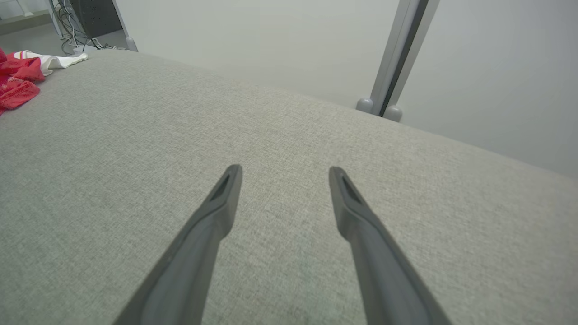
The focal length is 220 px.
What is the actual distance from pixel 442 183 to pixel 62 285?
0.938 ft

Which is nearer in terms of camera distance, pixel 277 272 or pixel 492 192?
pixel 277 272

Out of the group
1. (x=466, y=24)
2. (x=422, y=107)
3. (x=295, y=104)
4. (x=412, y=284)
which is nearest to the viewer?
(x=412, y=284)

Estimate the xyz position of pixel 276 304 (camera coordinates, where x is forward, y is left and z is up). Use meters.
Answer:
(0.119, 0.006, -0.079)

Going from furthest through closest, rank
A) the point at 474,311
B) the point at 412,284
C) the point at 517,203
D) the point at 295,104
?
the point at 295,104, the point at 517,203, the point at 474,311, the point at 412,284

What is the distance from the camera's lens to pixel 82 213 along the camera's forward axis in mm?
155

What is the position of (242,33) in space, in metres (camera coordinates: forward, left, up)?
(0.621, 0.129, 0.359)

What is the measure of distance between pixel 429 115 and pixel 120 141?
0.58 m

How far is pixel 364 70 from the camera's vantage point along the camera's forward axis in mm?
520

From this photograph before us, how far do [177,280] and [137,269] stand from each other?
0.10 metres

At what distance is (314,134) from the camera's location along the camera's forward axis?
0.779ft

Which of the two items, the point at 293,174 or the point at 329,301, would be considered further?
the point at 293,174

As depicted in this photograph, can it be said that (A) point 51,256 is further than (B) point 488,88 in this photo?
No

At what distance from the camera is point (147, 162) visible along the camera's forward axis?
19.4 centimetres

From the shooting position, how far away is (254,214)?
15.9 centimetres

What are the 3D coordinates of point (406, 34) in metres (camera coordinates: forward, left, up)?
(0.448, -0.245, 0.258)

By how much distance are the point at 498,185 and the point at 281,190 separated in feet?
0.67

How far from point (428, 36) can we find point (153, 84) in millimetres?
499

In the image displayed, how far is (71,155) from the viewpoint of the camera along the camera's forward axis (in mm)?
198

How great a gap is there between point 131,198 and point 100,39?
2198 mm

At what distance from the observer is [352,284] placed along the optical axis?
128mm

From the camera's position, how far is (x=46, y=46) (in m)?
1.62

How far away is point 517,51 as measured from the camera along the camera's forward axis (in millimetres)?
365
